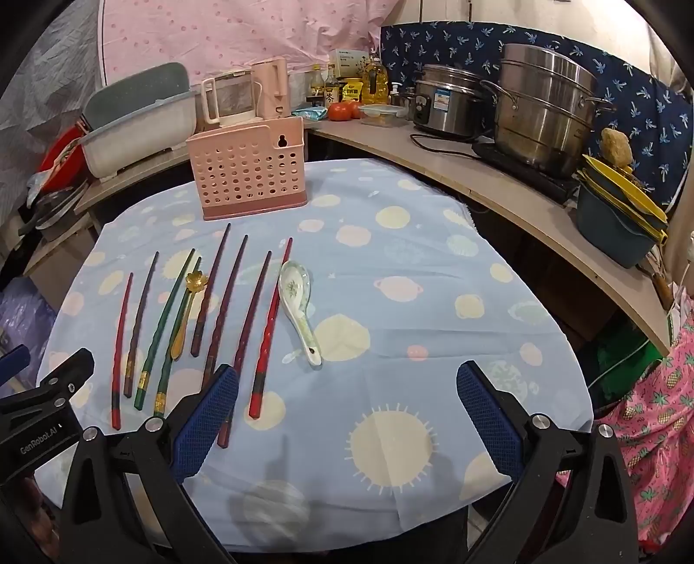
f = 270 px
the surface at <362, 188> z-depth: 469 millimetres.
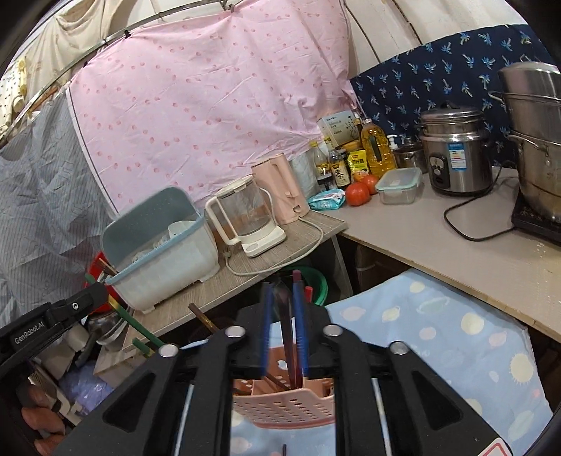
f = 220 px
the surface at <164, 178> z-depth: 746 millimetres.
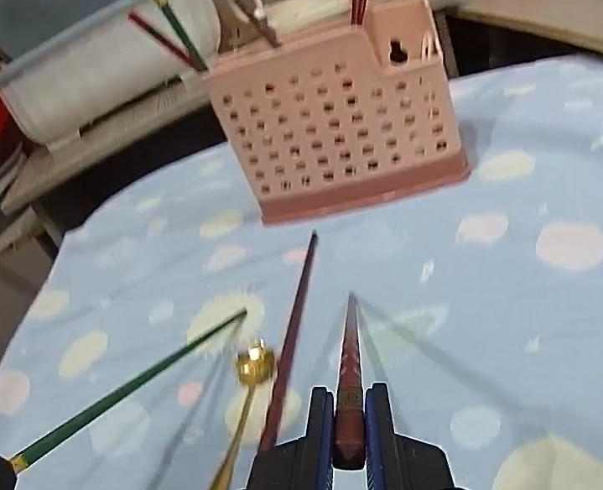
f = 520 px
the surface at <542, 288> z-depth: 283 millimetres.
